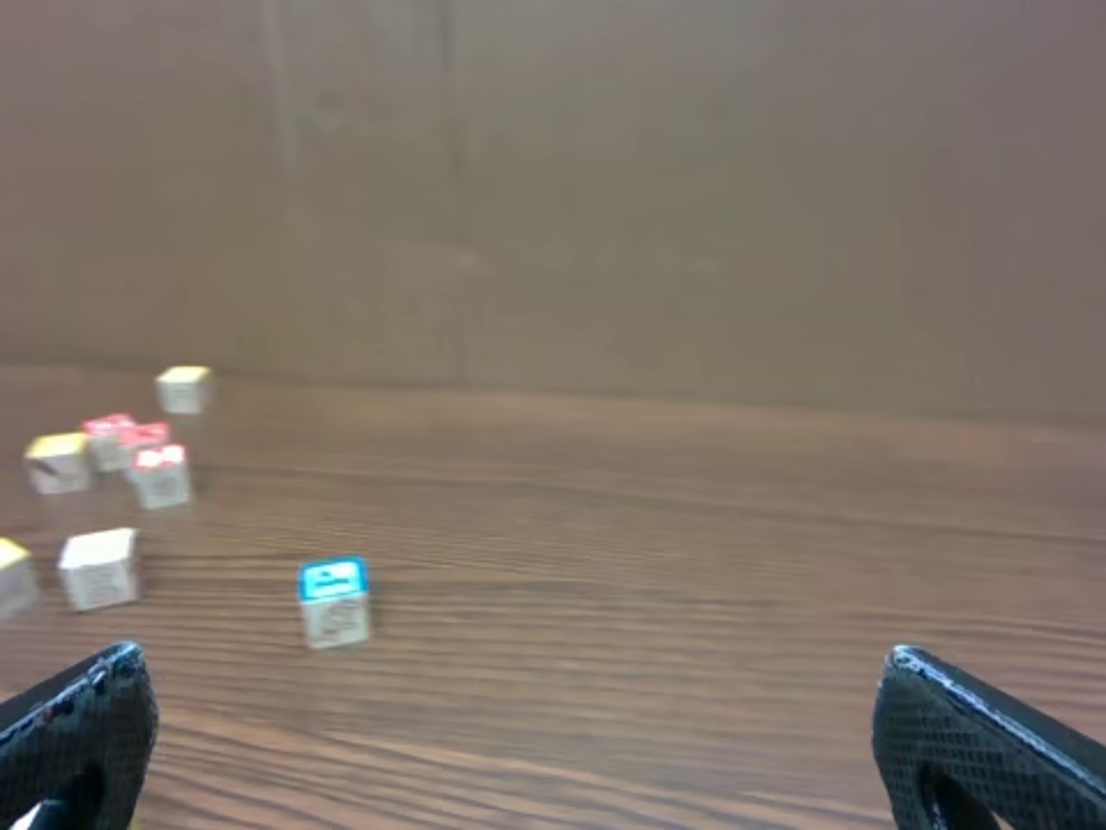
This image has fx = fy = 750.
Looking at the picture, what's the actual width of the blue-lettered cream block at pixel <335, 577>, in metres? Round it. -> Close to 0.03m.
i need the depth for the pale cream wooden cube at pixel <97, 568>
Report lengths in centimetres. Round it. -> Maybe 39cm.
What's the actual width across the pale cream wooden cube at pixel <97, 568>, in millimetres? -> I'd put it at 35mm.
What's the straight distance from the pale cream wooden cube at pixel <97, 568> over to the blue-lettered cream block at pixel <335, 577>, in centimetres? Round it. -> About 13cm apart.
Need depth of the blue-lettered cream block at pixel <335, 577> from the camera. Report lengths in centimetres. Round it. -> It's roughly 37cm from the lens.
